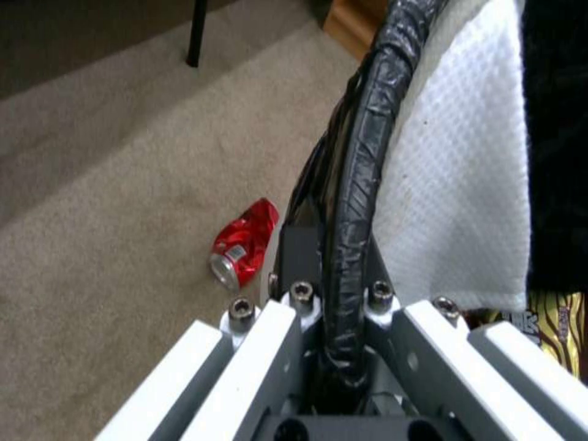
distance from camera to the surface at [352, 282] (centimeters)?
8.8 cm

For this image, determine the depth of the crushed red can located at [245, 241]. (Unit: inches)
18.1 in

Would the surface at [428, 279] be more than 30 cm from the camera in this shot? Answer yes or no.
No

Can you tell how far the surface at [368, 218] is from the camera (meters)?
0.090 m

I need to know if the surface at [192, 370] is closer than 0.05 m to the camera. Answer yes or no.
No

